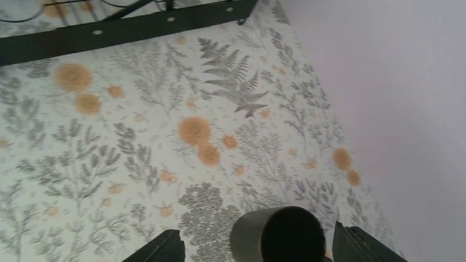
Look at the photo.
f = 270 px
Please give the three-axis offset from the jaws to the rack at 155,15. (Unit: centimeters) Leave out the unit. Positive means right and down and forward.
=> [-14.7, -7.8, +31.7]
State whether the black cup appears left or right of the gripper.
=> right
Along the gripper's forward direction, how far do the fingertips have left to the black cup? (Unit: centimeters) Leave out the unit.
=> 21.7
